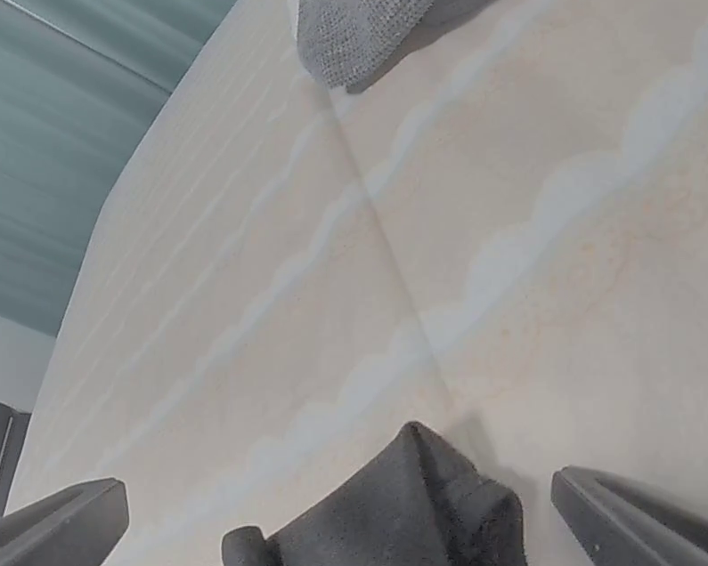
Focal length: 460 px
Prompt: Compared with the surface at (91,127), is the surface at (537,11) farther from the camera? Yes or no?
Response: No.

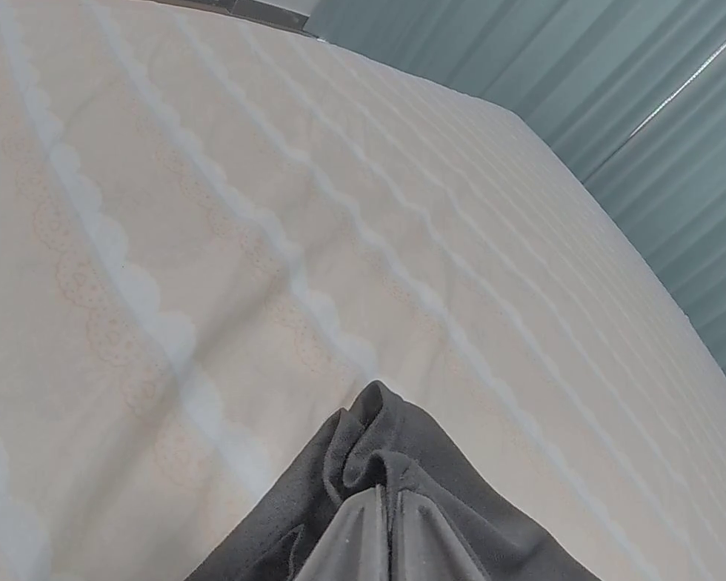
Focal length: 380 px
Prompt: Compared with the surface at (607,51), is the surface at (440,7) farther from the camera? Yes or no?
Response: Yes.

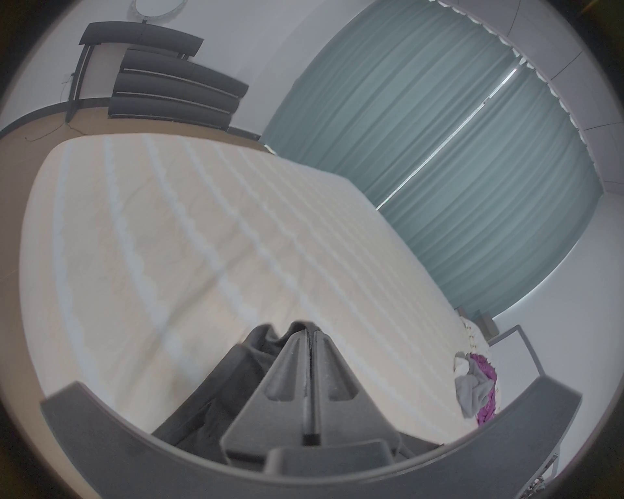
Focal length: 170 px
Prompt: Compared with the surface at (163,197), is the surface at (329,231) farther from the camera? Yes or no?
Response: Yes.

